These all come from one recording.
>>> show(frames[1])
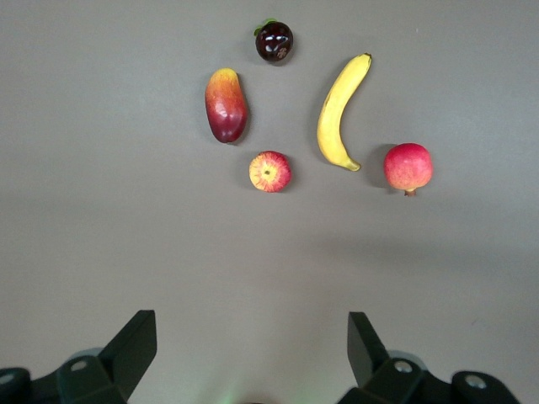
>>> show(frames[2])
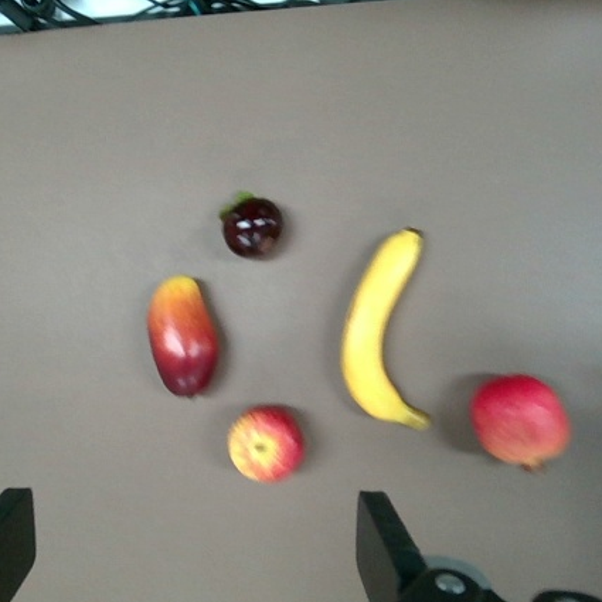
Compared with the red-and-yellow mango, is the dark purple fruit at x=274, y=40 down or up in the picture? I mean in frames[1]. Up.
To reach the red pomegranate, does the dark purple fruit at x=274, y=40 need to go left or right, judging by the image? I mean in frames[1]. Right.
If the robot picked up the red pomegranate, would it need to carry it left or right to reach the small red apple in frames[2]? Left.
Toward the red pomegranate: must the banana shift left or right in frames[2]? Right.
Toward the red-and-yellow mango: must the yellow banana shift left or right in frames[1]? Left.
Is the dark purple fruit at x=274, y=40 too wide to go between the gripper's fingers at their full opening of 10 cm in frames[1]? No.
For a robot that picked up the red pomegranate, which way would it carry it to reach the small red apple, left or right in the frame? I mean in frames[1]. Left.
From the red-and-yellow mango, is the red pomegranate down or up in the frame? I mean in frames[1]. Down.
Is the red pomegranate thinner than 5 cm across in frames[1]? No.
